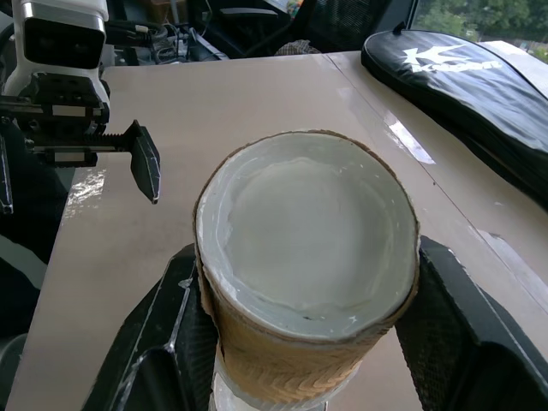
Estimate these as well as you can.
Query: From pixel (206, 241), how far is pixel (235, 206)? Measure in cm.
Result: 1.2 centimeters.
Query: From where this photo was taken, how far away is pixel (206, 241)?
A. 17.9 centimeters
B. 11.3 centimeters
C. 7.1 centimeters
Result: C. 7.1 centimeters
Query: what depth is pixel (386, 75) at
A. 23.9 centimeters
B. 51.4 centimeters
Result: B. 51.4 centimeters
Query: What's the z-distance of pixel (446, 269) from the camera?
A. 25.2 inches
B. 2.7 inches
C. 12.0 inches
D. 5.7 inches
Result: B. 2.7 inches
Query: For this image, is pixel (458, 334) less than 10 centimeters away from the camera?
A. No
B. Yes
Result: B. Yes
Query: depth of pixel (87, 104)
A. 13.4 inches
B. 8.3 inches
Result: B. 8.3 inches
